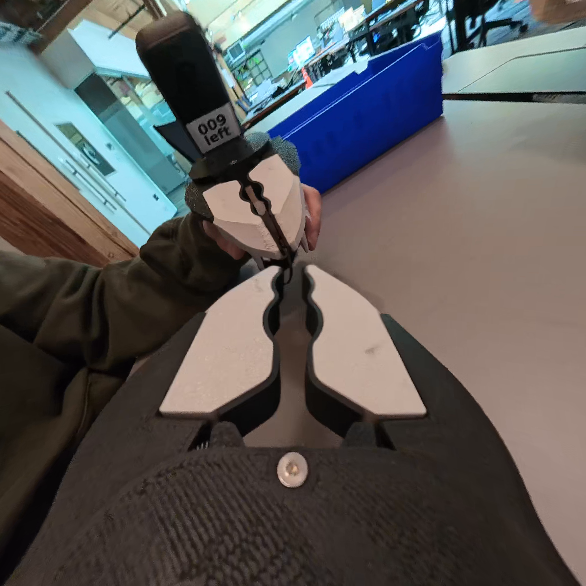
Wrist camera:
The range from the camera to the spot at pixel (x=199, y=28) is 16.0 cm.
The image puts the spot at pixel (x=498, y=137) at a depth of 29.1 cm.
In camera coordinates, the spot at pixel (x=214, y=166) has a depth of 20.6 cm.
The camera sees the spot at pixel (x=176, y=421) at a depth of 6.3 cm.
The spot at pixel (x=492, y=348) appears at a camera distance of 15.1 cm.
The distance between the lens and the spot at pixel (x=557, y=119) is 26.1 cm.
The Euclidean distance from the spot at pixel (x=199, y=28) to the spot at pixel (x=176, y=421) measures 22.0 cm.
